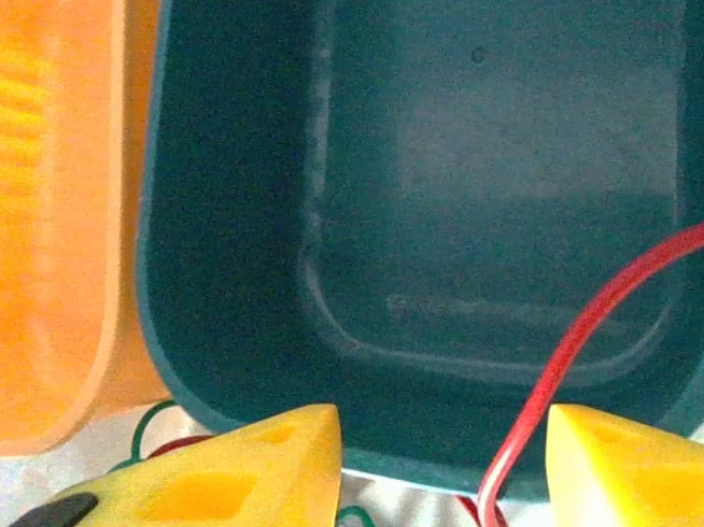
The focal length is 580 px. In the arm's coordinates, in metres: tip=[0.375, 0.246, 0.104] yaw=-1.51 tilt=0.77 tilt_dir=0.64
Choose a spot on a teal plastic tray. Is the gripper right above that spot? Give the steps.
Teal plastic tray: pixel (470, 152)
Where the gripper would land: (584, 380)
Offset right in the picture: about -0.035 m
Offset up in the picture: about 0.074 m
Picture right, in the arm's axes = (cos(yaw), sin(yaw)) = (cos(-1.51), sin(-1.51)) = (0.061, -0.998)
Picture up, in the arm's axes = (-sin(yaw), cos(yaw)) = (0.998, 0.061)
Move = offset right * picture right + offset up * picture up = -0.035 * (0.061, -0.998) + 0.074 * (0.998, 0.061) = (0.072, 0.039) m
Goal = tip + move = (0.375, 0.246) + (0.072, 0.039) = (0.447, 0.285) m
Length of the move = sqrt(0.072^2 + 0.039^2) = 0.082 m
Lined up (within 0.02 m)? 0.082 >= 0.02, so no
